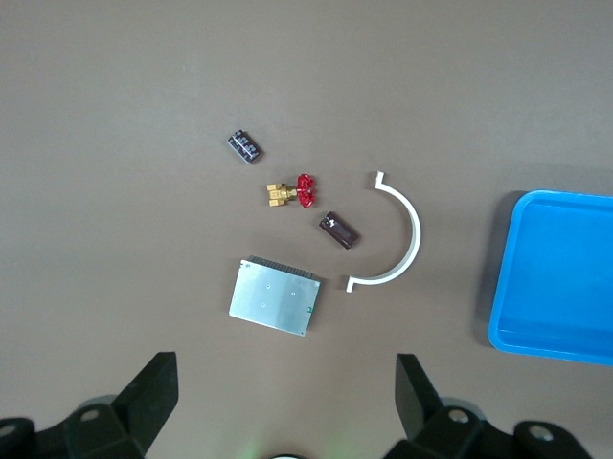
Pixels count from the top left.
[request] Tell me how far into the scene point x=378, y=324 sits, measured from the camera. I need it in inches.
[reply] 24.9 inches from the camera.
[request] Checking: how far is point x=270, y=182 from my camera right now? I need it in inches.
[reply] 23.6 inches, roughly.
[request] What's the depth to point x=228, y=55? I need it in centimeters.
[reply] It's 56.8 centimeters away.
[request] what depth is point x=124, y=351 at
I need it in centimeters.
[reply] It's 67.3 centimeters away.
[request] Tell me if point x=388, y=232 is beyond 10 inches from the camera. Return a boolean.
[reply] True
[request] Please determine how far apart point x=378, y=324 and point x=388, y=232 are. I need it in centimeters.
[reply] About 16.0 centimeters.
